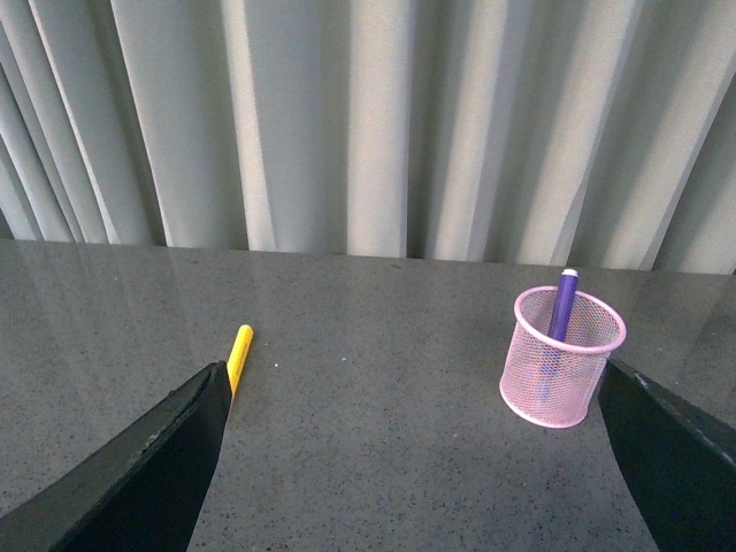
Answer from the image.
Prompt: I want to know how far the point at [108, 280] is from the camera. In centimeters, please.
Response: 59.8 cm.

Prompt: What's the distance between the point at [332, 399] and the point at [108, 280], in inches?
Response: 14.6 in.

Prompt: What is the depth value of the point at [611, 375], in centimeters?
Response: 9.6 cm.

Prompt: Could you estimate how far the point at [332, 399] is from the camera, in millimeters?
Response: 426 mm.

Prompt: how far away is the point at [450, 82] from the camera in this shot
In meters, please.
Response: 0.565 m.

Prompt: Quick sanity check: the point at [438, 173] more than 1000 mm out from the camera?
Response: No.

